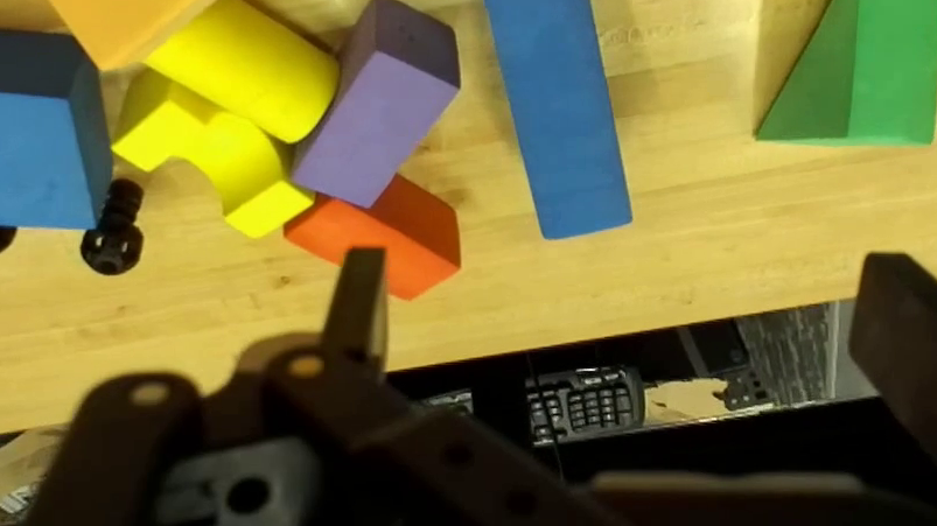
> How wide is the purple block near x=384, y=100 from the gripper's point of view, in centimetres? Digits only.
3.9
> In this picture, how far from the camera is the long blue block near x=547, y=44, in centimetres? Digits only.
30.8
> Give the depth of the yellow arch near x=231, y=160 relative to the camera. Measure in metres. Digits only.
0.352
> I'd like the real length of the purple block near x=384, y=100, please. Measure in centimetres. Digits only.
8.3
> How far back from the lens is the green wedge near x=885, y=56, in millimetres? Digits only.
324
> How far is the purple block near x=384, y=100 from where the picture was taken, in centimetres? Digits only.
32.0
